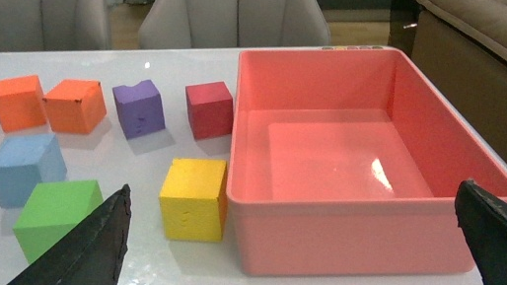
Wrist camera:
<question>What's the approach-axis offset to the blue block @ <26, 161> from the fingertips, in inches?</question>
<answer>10.6</answer>
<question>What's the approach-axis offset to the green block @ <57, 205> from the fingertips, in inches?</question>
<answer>8.0</answer>
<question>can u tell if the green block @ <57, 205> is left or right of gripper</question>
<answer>left</answer>
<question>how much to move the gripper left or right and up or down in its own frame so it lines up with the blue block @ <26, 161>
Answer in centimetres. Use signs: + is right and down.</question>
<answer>[-25.3, 20.1]</answer>
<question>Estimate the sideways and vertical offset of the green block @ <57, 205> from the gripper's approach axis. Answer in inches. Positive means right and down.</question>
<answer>[-7.5, 8.0]</answer>
